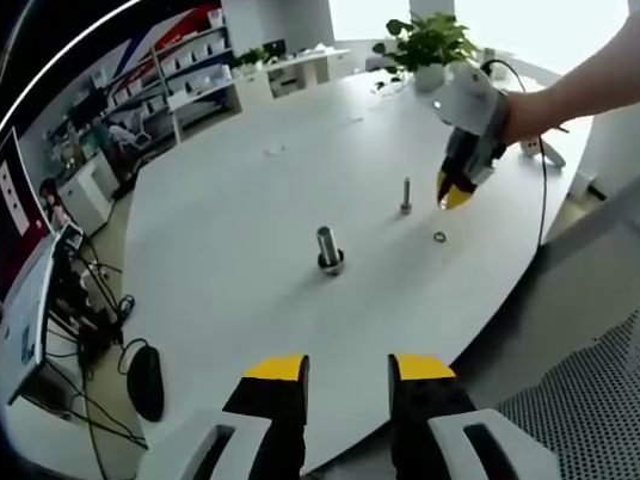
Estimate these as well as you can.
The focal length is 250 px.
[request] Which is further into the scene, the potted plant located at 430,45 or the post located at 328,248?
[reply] the potted plant
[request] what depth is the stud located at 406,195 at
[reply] 14.2 inches
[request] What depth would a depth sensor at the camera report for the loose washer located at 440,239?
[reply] 12.9 inches
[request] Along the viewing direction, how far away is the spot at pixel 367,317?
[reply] 10.9 inches
